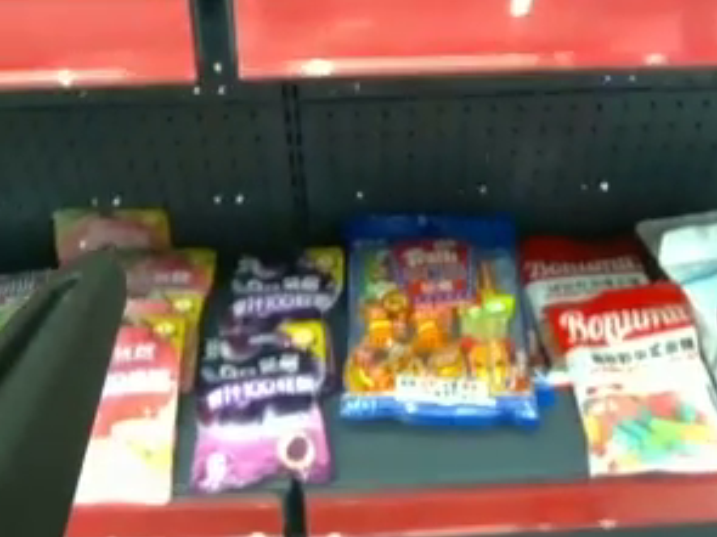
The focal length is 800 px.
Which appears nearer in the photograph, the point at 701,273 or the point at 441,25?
the point at 441,25

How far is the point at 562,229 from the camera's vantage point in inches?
32.15

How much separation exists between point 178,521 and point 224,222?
304 mm

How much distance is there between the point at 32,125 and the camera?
72.1cm

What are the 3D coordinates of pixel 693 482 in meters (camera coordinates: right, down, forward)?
(0.267, 0.170, 0.618)

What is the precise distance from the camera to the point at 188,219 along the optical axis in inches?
31.27

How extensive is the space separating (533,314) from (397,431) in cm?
17.3

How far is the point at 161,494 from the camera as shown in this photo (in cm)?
61.3

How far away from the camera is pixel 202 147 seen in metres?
0.739

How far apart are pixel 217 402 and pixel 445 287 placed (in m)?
0.225

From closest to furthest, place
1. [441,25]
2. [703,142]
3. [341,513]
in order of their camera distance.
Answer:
[441,25]
[341,513]
[703,142]

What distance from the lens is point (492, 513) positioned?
0.619 metres

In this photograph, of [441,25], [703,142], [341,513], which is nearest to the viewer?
[441,25]

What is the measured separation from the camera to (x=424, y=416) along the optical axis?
63.5 centimetres

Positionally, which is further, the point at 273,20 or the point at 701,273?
the point at 701,273

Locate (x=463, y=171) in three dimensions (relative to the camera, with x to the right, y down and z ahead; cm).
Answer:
(10.0, -9.1, 76.2)

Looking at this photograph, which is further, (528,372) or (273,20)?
(528,372)

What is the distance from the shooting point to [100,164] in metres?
0.749

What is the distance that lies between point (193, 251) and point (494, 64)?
0.508 meters

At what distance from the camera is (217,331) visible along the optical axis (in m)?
0.723

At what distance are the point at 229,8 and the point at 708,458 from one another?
506 mm

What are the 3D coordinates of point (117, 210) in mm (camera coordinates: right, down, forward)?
(-233, -56, 783)

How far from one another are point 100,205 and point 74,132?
8.1 cm
